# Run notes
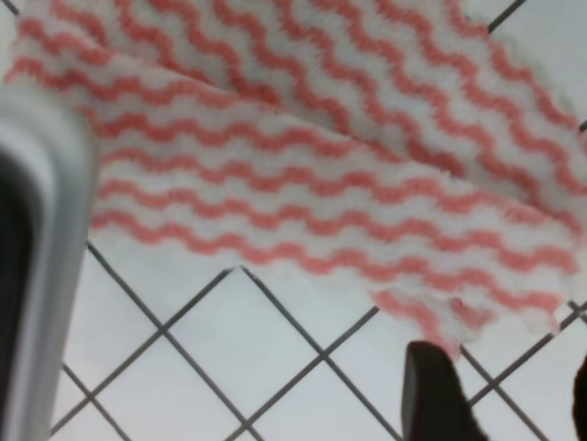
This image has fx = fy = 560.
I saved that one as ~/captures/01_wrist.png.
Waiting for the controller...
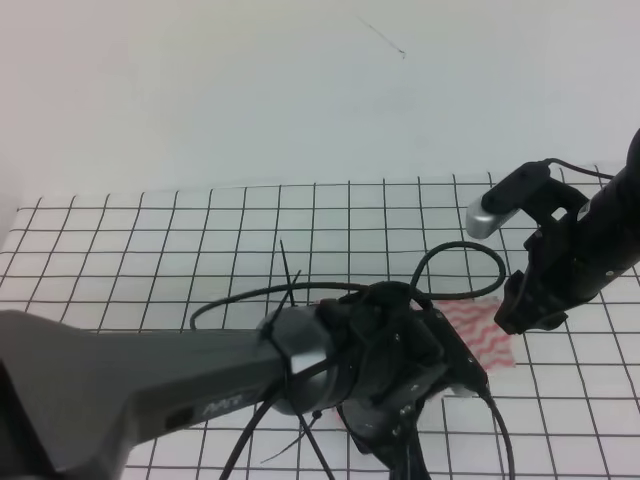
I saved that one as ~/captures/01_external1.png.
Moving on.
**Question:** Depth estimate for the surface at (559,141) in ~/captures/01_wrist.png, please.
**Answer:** 196mm.

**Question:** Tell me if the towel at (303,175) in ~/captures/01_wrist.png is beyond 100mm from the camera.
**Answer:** Yes.

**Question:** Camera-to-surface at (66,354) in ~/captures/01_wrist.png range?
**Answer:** 219mm.

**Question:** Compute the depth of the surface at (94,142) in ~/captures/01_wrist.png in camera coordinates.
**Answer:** 208mm.

